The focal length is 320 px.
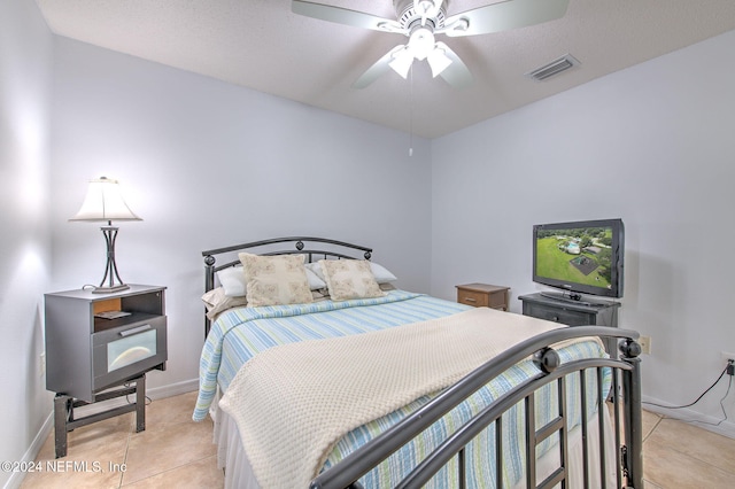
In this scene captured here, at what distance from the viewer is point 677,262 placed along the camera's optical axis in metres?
2.20

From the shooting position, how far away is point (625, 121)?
8.00ft

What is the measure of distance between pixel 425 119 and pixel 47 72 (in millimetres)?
3000

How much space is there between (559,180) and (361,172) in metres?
1.91

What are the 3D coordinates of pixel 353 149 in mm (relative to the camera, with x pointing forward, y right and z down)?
(3412, -154, -1015)

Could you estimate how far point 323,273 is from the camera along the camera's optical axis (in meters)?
2.56

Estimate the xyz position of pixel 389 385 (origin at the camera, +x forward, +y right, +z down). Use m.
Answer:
(1.02, 0.07, 0.45)

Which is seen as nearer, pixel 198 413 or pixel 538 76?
pixel 198 413

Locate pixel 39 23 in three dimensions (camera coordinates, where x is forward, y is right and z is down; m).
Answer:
(1.85, -1.91, -1.29)

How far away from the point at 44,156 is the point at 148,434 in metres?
1.82

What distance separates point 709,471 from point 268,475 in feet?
7.58

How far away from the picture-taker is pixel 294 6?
57.3 inches

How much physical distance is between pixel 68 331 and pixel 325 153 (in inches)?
93.2

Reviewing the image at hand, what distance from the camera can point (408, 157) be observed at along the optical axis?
12.7 ft

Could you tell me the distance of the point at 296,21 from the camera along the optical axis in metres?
1.89

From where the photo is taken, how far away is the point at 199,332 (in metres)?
2.58

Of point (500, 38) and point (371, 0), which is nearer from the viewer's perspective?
point (371, 0)

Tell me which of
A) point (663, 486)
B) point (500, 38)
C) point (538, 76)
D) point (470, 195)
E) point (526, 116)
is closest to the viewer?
point (663, 486)

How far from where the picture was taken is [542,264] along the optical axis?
2666 millimetres

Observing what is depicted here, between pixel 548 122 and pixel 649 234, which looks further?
pixel 548 122

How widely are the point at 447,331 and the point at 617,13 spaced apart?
2.04 metres

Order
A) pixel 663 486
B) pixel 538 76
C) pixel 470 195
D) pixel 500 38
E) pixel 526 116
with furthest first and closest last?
pixel 470 195, pixel 526 116, pixel 538 76, pixel 500 38, pixel 663 486

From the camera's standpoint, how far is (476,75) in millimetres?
2508
